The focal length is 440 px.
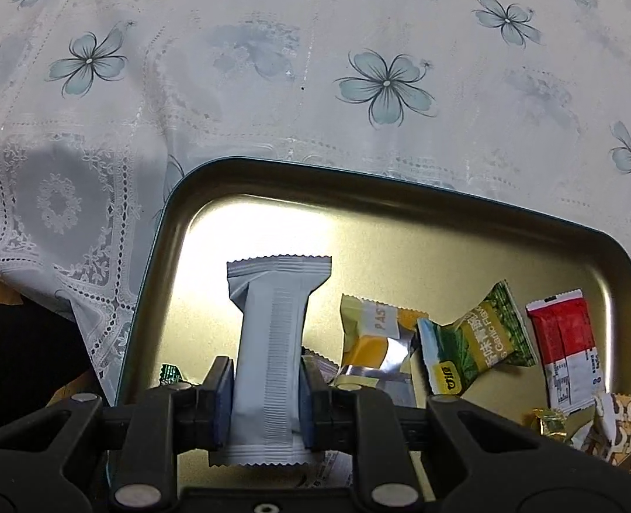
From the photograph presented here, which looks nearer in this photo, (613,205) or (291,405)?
(291,405)

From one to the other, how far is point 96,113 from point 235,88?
0.11m

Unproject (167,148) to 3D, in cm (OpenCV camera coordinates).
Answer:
(-9.8, -7.3, 27.4)

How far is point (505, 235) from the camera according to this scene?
0.27 metres

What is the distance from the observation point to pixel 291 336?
6.02 inches

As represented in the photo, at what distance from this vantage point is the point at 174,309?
23.6 centimetres

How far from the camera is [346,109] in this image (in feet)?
0.98

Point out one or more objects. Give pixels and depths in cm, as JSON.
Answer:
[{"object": "long pale-grey foil snack bar", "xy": [270, 351], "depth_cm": 14.9}, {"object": "gold metal tray", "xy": [438, 240], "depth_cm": 26.4}]

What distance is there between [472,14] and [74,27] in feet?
1.22

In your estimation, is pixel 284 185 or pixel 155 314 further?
pixel 284 185

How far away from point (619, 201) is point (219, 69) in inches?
13.28

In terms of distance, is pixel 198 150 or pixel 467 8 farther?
pixel 467 8

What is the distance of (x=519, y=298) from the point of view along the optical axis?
0.844 feet

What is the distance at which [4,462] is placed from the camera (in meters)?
0.06

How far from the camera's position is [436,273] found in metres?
0.26

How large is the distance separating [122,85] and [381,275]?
0.24m

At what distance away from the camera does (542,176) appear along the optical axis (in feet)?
0.97

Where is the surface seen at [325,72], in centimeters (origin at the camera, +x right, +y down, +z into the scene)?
(1.0, -13.8, 30.9)
